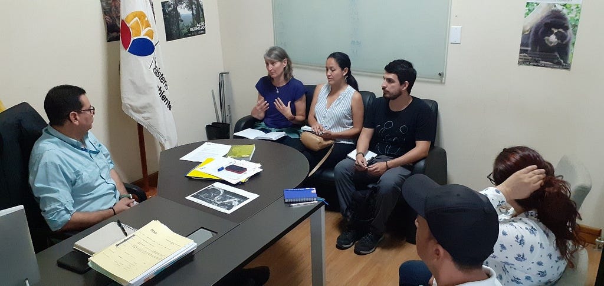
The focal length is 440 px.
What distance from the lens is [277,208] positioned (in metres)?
1.89

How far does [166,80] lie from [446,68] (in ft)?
6.99

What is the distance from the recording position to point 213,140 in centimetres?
281

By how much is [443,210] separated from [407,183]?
357mm

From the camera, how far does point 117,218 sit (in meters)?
1.83

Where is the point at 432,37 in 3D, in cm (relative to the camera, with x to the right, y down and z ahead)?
(90, -73, 302)

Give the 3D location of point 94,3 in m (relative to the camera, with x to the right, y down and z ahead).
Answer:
(-1.46, -0.98, 3.08)

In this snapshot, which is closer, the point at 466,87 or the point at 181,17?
the point at 466,87

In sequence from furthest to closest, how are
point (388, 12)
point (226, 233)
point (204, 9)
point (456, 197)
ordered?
point (204, 9)
point (388, 12)
point (226, 233)
point (456, 197)

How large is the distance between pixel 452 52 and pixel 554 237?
1752 millimetres

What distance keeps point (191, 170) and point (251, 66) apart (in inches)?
76.8

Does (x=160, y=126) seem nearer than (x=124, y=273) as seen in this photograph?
No

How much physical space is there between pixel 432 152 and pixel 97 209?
205 cm

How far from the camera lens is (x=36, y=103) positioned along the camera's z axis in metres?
2.87

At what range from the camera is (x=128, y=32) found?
10.0 feet

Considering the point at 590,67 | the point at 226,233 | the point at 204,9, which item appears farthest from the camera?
the point at 204,9

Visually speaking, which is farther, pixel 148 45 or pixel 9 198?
pixel 148 45

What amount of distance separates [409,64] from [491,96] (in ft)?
1.98

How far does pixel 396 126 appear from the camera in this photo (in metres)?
2.90

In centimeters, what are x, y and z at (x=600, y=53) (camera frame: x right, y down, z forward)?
(171, -51, 250)

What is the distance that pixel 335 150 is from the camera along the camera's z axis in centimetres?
313

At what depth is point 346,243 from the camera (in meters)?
2.81

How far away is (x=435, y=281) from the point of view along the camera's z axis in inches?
49.0
